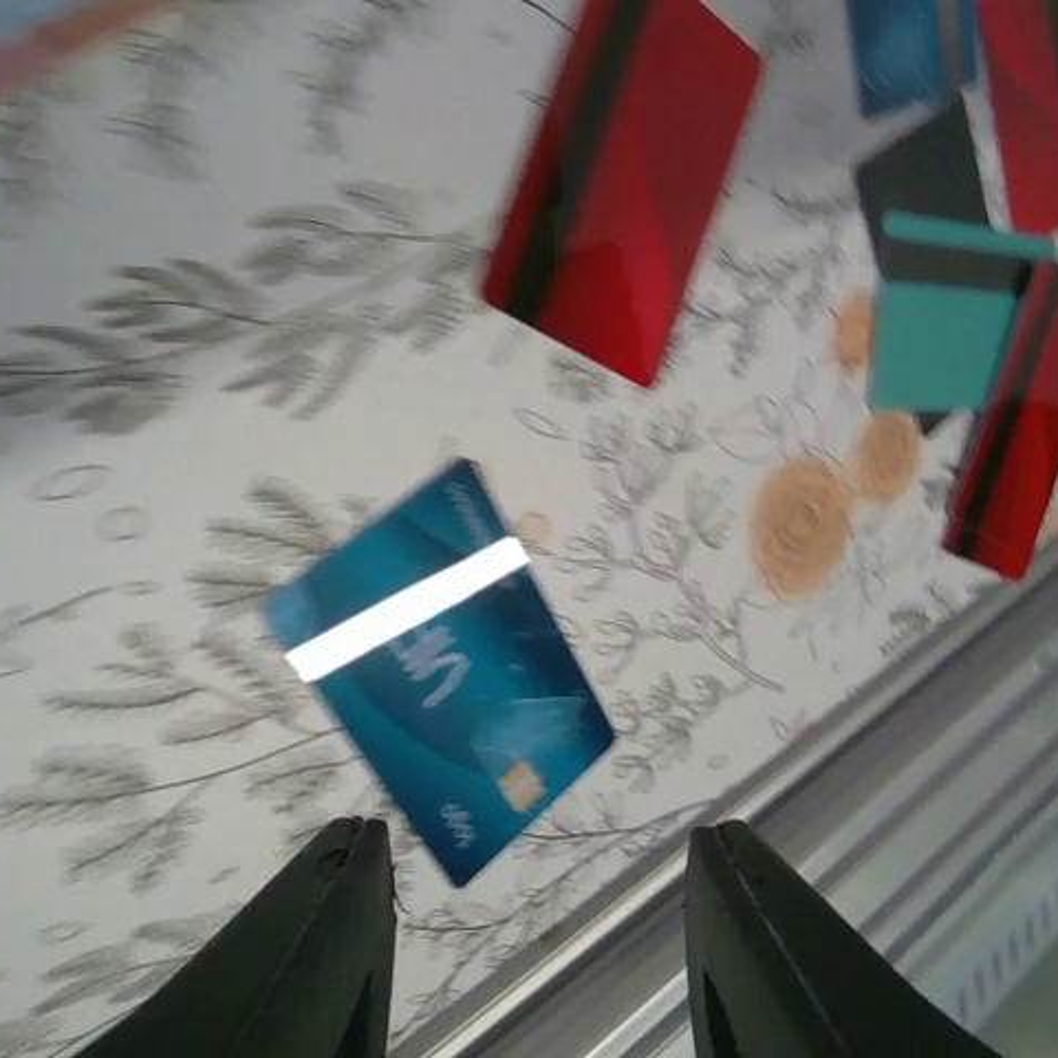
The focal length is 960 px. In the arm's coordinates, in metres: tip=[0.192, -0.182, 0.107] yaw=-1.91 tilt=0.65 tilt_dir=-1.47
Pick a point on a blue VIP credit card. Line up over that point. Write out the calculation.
Blue VIP credit card: pixel (415, 629)
Going straight down, the gripper lands at: (237, 634)
Offset right in the picture ≈ 0.038 m
Offset up in the picture ≈ -0.005 m
Picture right, in the arm's axes = (cos(yaw), sin(yaw)) = (cos(-1.91), sin(-1.91)) = (-0.333, -0.943)
Picture up, in the arm's axes = (-sin(yaw), cos(yaw)) = (0.943, -0.333)
Move = offset right · picture right + offset up · picture up = 0.038 · (-0.333, -0.943) + (-0.005) · (0.943, -0.333) = (-0.017, -0.034) m
New position = tip + move = (0.192, -0.182) + (-0.017, -0.034) = (0.175, -0.216) m
Distance to move = √((-0.017)² + (-0.034)²) = 0.038 m
Lined up already (within 0.02 m)? 0.038 ≥ 0.02, so no
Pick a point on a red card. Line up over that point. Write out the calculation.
Red card: pixel (655, 89)
Going straight down, the gripper lands at: (237, 634)
Offset right in the picture ≈ 0.100 m
Offset up in the picture ≈ 0.110 m
Picture right, in the arm's axes = (cos(yaw), sin(yaw)) = (cos(-1.91), sin(-1.91)) = (-0.333, -0.943)
Picture up, in the arm's axes = (-sin(yaw), cos(yaw)) = (0.943, -0.333)
Move = offset right · picture right + offset up · picture up = 0.100 · (-0.333, -0.943) + 0.110 · (0.943, -0.333) = (0.070, -0.131) m
New position = tip + move = (0.192, -0.182) + (0.070, -0.131) = (0.262, -0.313) m
Distance to move = √(0.070² + (-0.131)²) = 0.149 m
Lined up already (within 0.02 m)? 0.149 ≥ 0.02, so no
